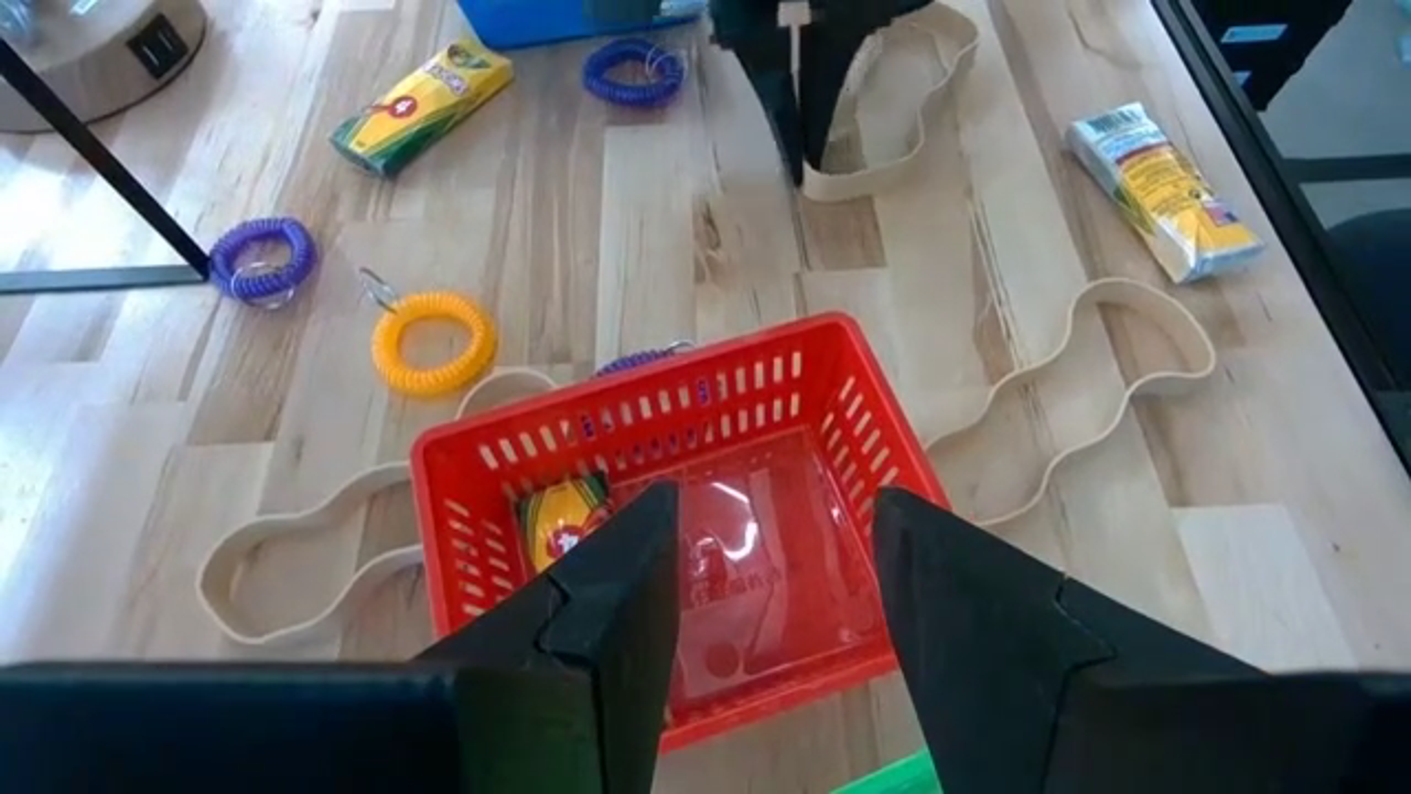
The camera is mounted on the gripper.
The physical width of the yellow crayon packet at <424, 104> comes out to 3.5 cm.
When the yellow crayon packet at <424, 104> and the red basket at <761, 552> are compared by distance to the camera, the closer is the red basket.
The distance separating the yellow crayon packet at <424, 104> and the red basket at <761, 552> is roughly 28.4 cm.
